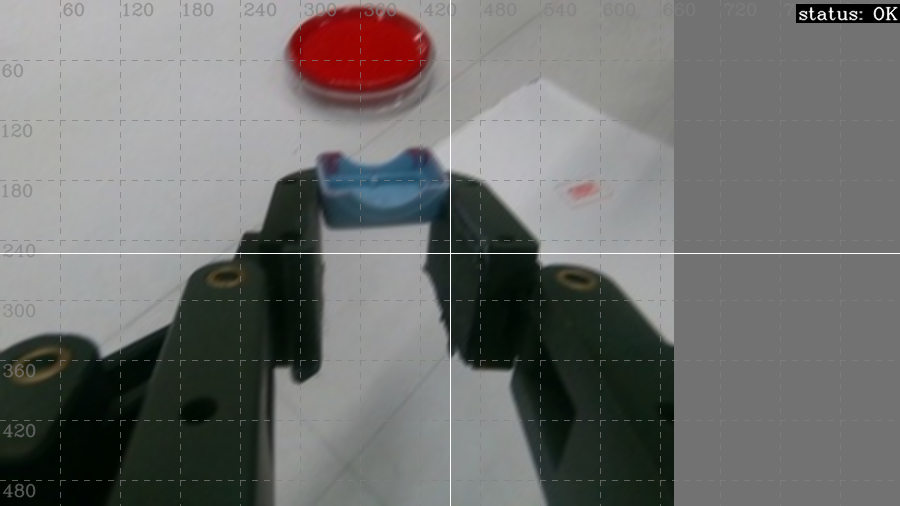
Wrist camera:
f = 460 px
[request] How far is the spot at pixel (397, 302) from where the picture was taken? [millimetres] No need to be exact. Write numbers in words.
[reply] One hundred sixty-nine millimetres.
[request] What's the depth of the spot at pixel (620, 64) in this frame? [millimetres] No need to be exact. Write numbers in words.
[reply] Two hundred forty-six millimetres.
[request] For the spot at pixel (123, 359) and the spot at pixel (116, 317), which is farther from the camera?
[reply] The spot at pixel (116, 317).
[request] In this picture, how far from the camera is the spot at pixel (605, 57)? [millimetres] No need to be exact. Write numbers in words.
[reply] Two hundred fifty millimetres.
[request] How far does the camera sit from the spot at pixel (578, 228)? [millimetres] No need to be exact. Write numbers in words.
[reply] One hundred eighty-four millimetres.
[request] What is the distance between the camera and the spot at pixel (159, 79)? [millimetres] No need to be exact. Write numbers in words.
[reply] Two hundred fifty-three millimetres.
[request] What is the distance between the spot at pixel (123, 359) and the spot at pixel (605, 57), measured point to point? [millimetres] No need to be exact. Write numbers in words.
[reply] Two hundred eighty-five millimetres.
